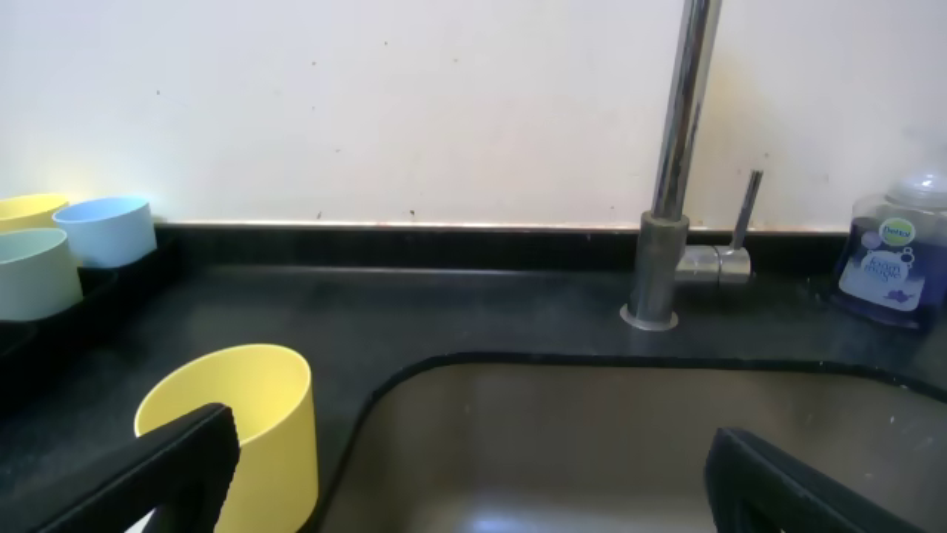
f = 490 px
Is the tap in the direction the gripper goes when it moves left in the camera image?
a: no
b: yes
a
From the camera's view, does putting your hand on the right side of the tap and pushing move the tap toward the yellow cup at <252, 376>?
a: no
b: yes
b
As the camera sees it, are both 'the gripper isn't right of the yellow cup' and 'the yellow cup isn't left of the gripper' true?
a: yes
b: no
b
If this picture were projected onto a screen, which side would the black tray at <45, 342> be on for the audience in front: left or right?
a: right
b: left
b
